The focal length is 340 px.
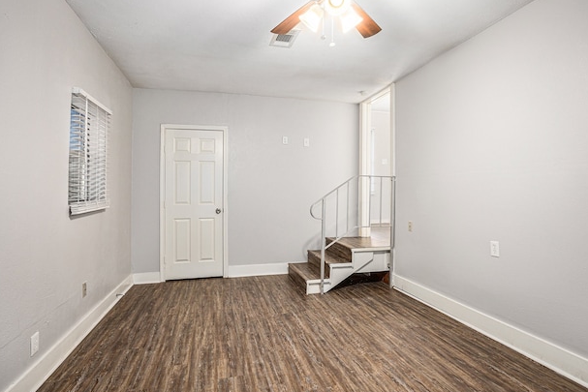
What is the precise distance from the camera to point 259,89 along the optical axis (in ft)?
15.2

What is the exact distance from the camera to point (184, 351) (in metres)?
2.59

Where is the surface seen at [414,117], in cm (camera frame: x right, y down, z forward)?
(139, -91, 390)

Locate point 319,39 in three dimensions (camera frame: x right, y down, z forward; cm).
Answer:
(23, -141, 304)

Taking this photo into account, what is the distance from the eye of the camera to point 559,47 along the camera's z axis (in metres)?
2.28

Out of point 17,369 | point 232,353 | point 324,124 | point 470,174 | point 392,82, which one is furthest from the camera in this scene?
point 324,124

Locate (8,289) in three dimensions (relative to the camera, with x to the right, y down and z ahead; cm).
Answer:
(-152, 50, 184)

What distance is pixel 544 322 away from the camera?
7.82ft

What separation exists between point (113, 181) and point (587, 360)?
4296 millimetres

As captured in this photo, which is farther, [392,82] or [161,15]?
[392,82]

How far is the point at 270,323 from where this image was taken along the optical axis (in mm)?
3132

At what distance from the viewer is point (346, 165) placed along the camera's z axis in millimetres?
5260

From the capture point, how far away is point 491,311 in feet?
9.24

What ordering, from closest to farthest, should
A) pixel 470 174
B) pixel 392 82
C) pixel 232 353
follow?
pixel 232 353, pixel 470 174, pixel 392 82

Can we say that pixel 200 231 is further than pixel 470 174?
Yes

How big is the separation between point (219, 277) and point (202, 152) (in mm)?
1757

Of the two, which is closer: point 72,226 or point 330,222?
point 72,226

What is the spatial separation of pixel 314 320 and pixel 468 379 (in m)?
1.38

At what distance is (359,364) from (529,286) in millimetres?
1388

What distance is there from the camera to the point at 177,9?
8.38 feet

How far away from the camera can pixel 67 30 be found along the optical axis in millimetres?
2522

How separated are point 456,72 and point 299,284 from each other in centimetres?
293

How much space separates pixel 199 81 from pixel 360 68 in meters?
2.00
